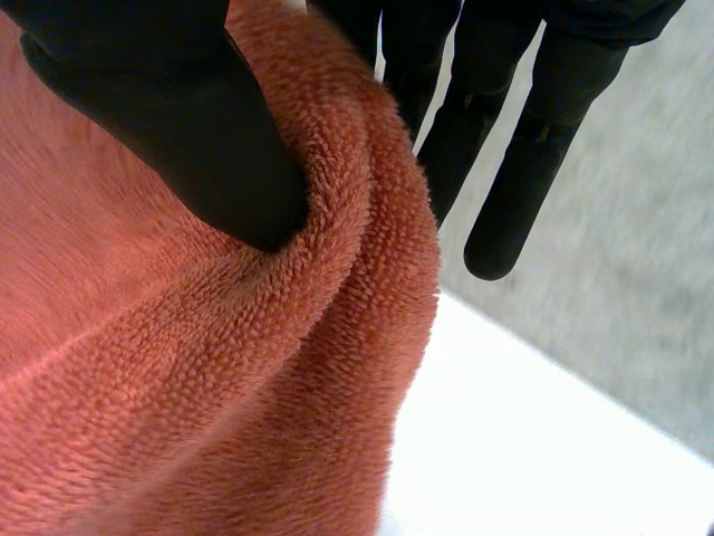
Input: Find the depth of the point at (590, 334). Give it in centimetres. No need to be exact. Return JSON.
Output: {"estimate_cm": 60}
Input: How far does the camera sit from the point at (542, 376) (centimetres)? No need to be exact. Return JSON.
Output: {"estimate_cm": 57}
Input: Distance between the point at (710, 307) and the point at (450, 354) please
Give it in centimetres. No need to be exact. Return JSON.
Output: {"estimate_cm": 32}
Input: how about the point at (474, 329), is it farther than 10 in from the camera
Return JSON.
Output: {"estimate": true}
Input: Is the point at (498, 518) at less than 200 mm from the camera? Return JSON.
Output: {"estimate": false}
